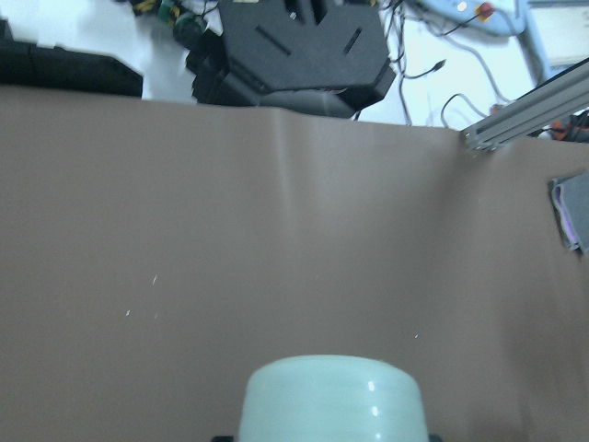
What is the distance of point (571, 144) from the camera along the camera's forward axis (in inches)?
28.87

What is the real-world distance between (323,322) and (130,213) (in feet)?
0.825

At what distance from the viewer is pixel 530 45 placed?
890mm

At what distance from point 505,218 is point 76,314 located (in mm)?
589

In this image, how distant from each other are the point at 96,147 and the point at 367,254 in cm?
34.0

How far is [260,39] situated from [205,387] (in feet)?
1.355

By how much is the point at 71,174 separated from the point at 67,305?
0.432ft

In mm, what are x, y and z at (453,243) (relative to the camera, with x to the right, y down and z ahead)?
(224, 28, 605)

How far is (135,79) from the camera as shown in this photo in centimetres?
47.4

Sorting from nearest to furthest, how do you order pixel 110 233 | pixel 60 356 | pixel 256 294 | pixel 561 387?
1. pixel 60 356
2. pixel 110 233
3. pixel 256 294
4. pixel 561 387

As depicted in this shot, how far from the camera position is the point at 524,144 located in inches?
27.06

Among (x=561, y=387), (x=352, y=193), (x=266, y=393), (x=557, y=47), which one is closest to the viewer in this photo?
(x=266, y=393)

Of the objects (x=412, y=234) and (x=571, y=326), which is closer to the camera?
(x=412, y=234)

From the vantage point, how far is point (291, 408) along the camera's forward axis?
0.452ft

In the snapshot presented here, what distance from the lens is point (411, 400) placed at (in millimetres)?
141

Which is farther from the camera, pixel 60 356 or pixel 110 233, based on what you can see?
pixel 110 233

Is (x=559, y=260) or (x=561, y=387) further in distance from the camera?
(x=559, y=260)

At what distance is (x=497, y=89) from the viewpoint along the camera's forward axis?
869 mm

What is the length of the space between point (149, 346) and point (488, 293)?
1.511 ft

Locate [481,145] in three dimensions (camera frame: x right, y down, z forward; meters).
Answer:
(0.283, -0.119, 0.648)

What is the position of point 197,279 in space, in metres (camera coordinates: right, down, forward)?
(-0.106, 0.061, 0.465)

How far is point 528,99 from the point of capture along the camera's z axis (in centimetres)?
57.8

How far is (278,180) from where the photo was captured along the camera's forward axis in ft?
1.711
